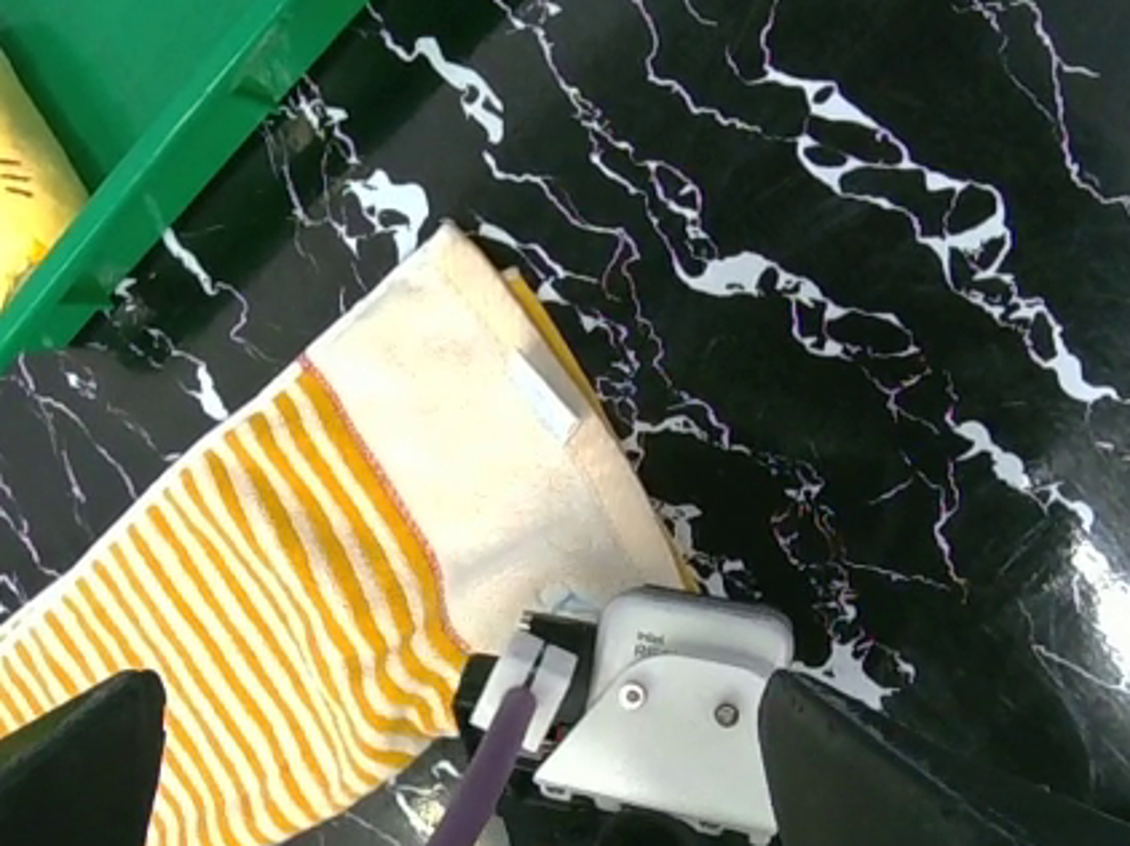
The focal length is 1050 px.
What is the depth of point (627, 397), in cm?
39.7
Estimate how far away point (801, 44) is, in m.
0.347
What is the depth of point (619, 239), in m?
0.386
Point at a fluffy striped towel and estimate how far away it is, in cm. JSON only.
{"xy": [427, 483], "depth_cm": 42.9}
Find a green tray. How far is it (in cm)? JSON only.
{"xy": [159, 28], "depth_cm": 45.1}
